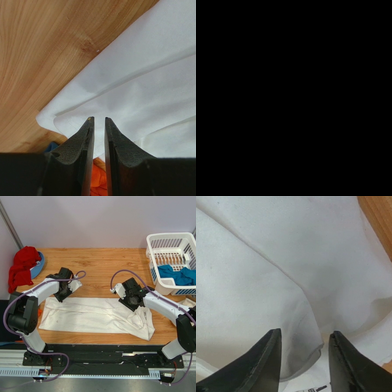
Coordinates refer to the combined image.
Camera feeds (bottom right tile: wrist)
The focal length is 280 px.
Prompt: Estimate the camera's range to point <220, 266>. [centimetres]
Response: 15.3 centimetres

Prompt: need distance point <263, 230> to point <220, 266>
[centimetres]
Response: 3.0 centimetres

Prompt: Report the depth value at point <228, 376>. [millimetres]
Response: 85 millimetres

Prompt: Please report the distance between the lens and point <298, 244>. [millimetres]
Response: 152 millimetres

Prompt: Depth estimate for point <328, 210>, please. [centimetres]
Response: 14.6 centimetres

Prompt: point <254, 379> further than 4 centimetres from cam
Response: Yes

